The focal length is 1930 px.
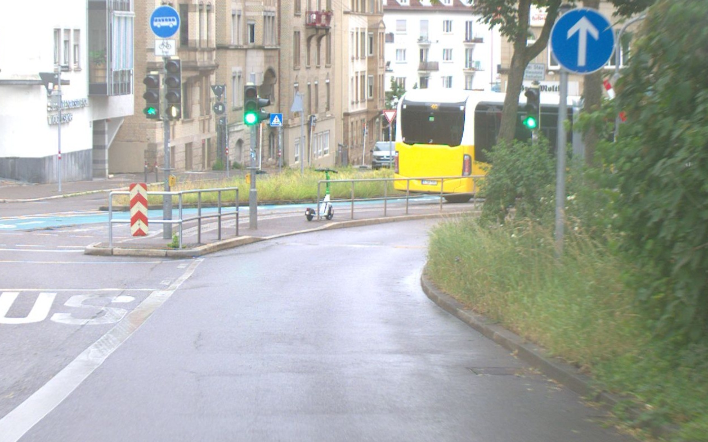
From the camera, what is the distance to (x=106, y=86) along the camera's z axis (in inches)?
3005

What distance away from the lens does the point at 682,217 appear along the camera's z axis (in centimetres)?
1285

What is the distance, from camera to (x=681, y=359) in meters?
12.9

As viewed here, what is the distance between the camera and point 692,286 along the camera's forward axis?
13.4 metres

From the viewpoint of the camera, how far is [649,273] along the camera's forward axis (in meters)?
14.2

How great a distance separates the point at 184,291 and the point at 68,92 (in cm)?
4960

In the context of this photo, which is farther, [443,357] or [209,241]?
[209,241]

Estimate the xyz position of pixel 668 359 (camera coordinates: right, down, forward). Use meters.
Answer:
(2.07, 0.91, 12.81)

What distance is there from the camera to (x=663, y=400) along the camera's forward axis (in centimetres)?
1176

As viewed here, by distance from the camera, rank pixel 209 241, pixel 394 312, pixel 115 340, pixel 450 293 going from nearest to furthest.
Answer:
1. pixel 115 340
2. pixel 394 312
3. pixel 450 293
4. pixel 209 241

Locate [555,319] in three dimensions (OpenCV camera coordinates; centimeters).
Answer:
(162, 79, 1562)

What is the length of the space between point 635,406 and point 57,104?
60508mm

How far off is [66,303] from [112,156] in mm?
58948

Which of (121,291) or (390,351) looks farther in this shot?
(121,291)

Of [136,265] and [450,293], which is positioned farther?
[136,265]

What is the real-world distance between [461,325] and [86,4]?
5678cm

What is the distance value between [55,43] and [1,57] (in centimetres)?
684

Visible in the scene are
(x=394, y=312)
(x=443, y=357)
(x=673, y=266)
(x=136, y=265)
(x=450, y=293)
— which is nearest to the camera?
(x=673, y=266)

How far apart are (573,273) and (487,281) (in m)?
4.15

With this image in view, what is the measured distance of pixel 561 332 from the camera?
51.3 feet

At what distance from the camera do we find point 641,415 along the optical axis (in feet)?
38.2

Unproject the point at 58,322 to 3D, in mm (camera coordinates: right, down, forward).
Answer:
(-2901, 990, 18835)

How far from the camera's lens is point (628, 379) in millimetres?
13005
